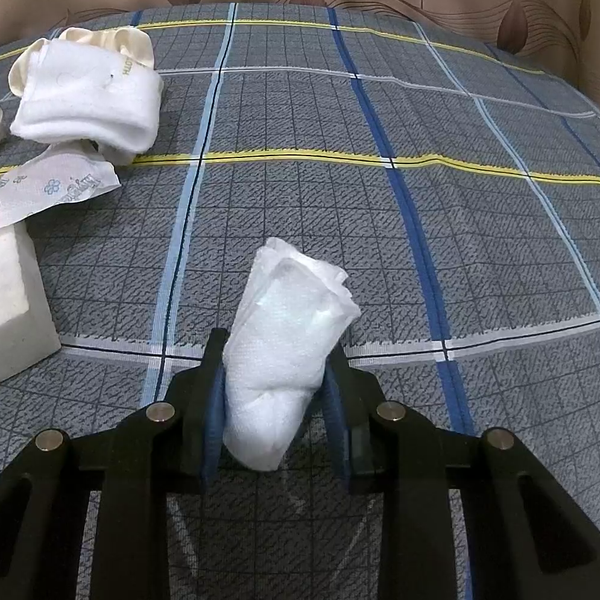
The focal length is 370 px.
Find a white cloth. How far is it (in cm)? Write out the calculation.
Pixel: (294, 312)
Endpoints: (230, 336), (321, 381)
Apparent size = sqrt((321 - 230)**2 + (381 - 336)**2) = 102 px
Actual size ~ 2.7 cm
Distance from the camera = focal length * actual size / apparent size = 370 * 2.7 / 102 = 9.8 cm
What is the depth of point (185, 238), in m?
0.155
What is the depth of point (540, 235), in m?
0.162
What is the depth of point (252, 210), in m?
0.165
